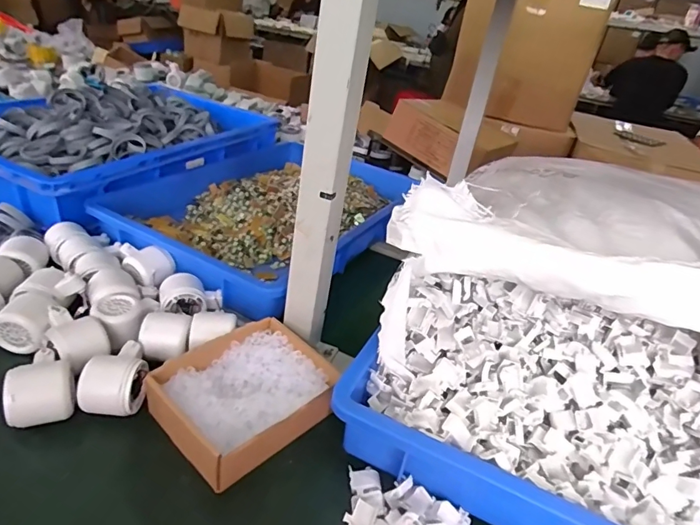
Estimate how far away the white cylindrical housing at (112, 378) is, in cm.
49.1
